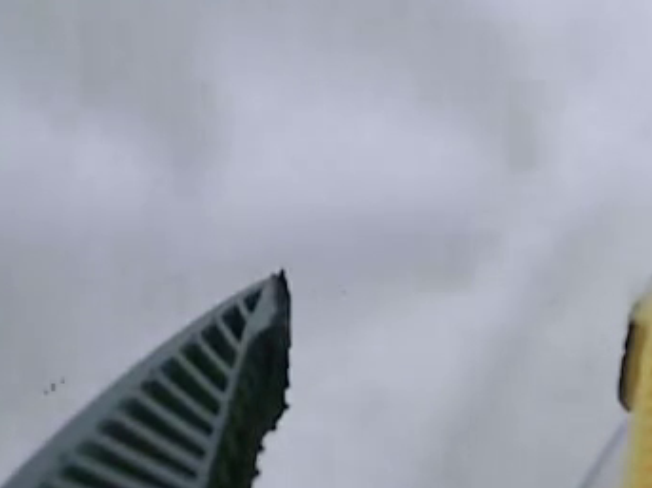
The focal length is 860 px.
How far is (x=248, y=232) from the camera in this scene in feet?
0.483

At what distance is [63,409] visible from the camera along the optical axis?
163mm

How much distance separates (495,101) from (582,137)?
0.053 ft

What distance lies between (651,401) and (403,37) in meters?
0.065

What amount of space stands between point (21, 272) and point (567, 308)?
96mm

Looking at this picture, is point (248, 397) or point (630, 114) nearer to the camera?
point (248, 397)

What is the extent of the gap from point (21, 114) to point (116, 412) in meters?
0.064

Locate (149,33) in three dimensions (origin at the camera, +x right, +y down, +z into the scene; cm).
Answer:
(-2.8, -3.4, 13.5)

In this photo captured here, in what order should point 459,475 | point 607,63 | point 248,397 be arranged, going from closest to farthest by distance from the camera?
point 248,397
point 607,63
point 459,475

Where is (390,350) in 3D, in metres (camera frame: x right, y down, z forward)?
(0.012, 0.019, 0.156)

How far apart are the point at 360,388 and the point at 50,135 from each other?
70mm

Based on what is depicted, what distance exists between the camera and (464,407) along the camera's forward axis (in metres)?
0.160

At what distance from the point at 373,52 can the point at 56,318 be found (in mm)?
73

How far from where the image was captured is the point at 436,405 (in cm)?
16.0

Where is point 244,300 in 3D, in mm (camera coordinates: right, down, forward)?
(-11, 8, 122)

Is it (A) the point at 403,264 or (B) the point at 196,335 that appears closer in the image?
(B) the point at 196,335

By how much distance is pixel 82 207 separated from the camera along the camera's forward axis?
14.7cm

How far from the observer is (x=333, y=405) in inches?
6.31

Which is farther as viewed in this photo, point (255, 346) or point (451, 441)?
point (451, 441)

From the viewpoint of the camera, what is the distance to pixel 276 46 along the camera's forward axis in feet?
0.443

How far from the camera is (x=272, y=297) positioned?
0.123 m

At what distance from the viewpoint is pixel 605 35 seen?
5.23 inches

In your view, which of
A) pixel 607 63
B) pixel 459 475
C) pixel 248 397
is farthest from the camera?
pixel 459 475
